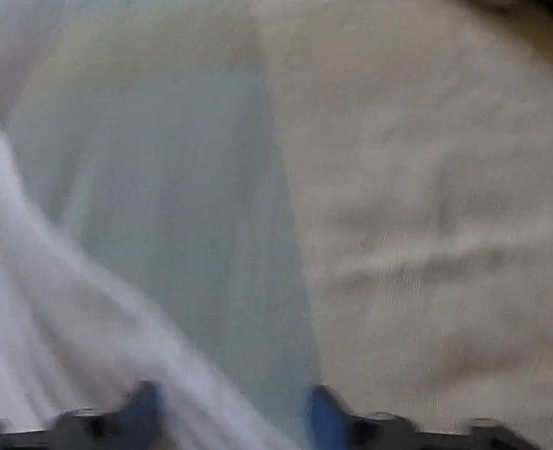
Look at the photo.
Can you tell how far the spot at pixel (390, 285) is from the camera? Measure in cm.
Maybe 19.9 centimetres.

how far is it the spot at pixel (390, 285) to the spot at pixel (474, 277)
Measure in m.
Around 0.041 metres, point to point.

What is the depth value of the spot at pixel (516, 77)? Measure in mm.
I'd estimate 310 millimetres.

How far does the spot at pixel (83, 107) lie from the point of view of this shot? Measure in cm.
The camera is 28.4 centimetres from the spot at pixel (83, 107).

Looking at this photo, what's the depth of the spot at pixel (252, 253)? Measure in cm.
Looks like 20.9 centimetres.

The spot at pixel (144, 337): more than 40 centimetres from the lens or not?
No

